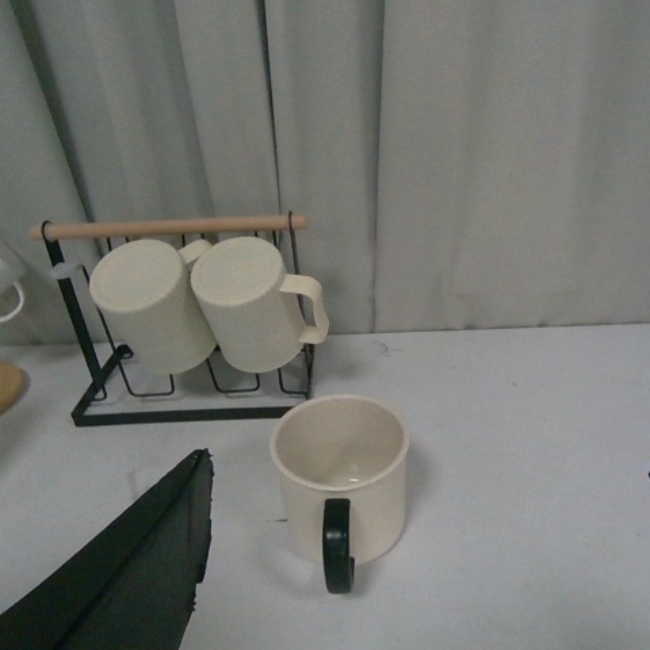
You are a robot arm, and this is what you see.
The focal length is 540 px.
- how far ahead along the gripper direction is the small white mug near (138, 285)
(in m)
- 0.292 m
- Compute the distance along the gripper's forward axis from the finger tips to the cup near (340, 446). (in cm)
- 24.4 cm
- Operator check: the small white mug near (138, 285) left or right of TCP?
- Left
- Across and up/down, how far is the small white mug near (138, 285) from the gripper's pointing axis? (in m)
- 0.180 m left and 0.103 m down
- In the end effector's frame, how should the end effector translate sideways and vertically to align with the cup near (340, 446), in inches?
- 1.1 in left and 8.6 in down
